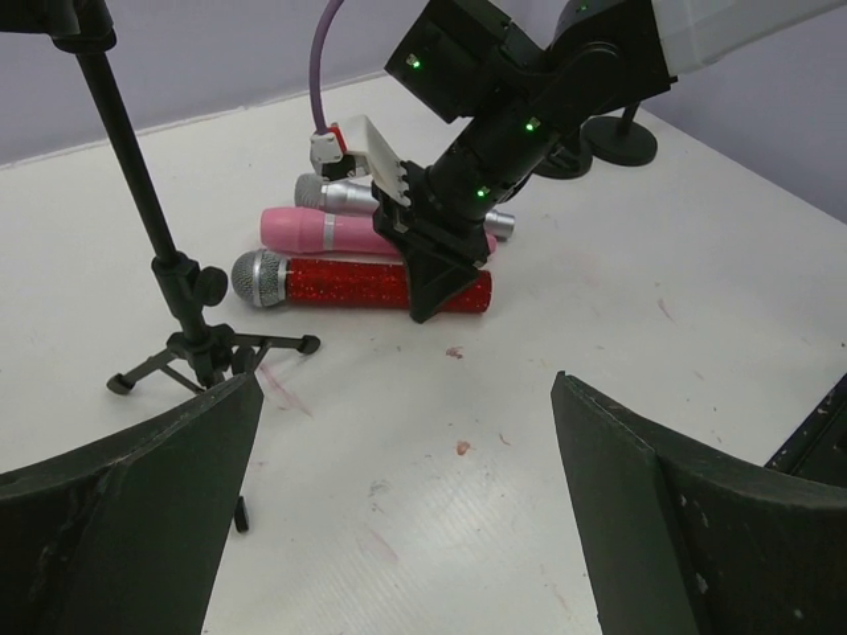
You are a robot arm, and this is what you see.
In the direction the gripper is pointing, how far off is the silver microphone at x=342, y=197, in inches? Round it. 14 in.
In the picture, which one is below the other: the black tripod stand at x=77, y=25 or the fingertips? The fingertips.
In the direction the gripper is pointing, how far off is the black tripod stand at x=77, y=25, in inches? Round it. 4 in.
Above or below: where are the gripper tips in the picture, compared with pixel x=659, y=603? Above.
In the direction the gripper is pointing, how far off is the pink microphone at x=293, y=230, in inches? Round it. 12 in.
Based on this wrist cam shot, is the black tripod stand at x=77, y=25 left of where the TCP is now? Yes.
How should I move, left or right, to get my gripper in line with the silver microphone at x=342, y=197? Left.
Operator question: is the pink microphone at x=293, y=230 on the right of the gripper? No.
